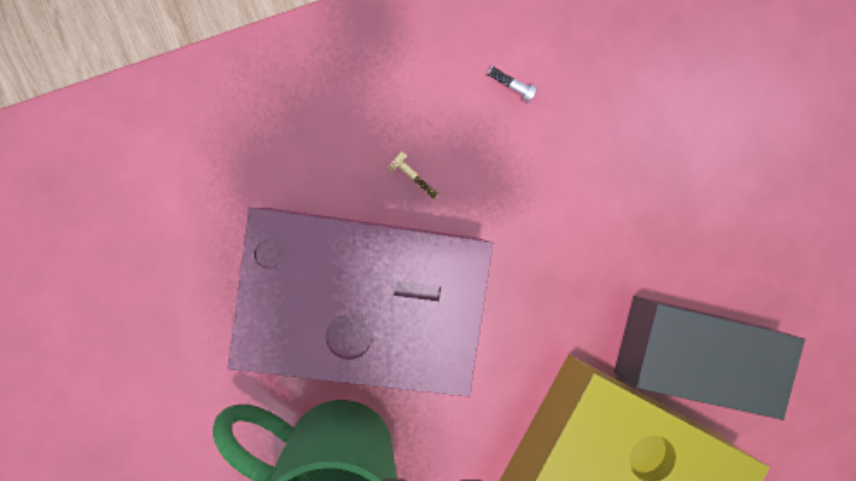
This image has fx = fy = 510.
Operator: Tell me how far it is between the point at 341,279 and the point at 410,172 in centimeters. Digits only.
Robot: 8.5
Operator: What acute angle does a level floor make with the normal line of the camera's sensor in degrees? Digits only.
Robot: 83
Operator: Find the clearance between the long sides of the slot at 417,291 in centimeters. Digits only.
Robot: 0.9
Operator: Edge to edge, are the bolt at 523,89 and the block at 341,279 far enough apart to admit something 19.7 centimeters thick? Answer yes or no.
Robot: no
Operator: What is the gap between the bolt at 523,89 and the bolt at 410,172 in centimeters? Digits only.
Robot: 7.3
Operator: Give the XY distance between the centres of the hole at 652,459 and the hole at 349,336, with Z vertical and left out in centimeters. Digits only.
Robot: 20.2
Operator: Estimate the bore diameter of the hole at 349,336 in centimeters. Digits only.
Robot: 2.6
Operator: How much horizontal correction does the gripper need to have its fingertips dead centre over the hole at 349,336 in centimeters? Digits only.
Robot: 3.2
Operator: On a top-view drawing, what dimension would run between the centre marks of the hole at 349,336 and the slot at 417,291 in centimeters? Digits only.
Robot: 4.6
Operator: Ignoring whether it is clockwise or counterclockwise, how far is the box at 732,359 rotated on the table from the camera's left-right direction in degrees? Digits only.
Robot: 14
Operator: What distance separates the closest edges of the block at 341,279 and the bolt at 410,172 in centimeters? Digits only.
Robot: 2.0
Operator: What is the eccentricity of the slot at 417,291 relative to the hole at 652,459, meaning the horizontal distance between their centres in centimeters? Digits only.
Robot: 18.1
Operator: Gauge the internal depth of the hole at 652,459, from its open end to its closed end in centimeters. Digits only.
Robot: 1.2
